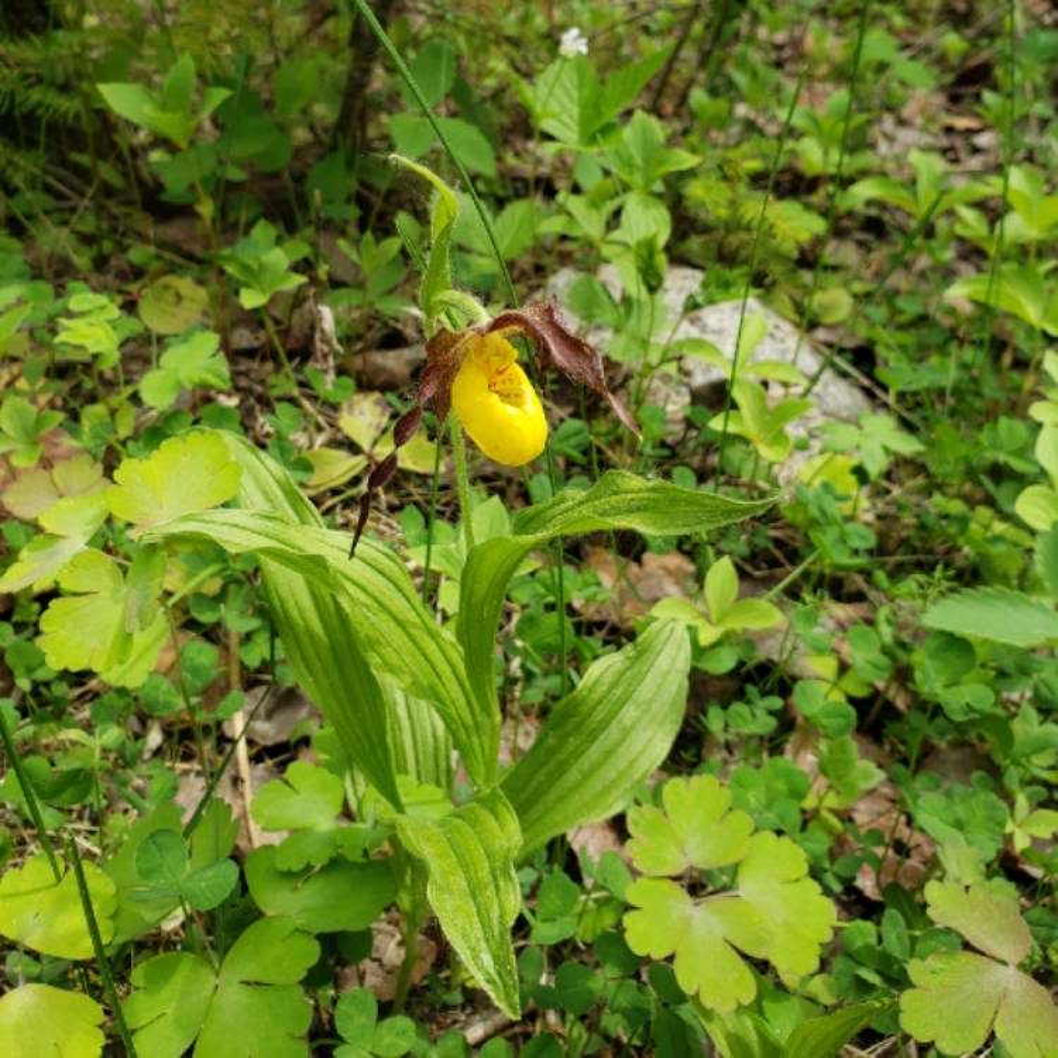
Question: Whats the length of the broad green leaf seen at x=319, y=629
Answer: roughly 6 inches

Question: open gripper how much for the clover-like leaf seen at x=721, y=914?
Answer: roughly 3 inches

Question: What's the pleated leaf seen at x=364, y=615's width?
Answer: roughly 2 inches

